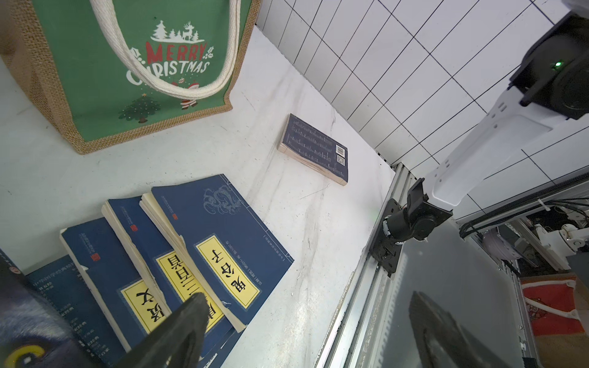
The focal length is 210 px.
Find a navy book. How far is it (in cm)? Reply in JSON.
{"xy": [309, 146], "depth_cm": 49.6}
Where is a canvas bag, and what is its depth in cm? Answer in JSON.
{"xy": [66, 41], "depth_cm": 18.4}
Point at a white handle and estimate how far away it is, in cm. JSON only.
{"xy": [117, 40], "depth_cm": 17.6}
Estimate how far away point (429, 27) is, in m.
0.528
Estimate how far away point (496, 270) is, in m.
0.694
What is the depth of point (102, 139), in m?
0.285
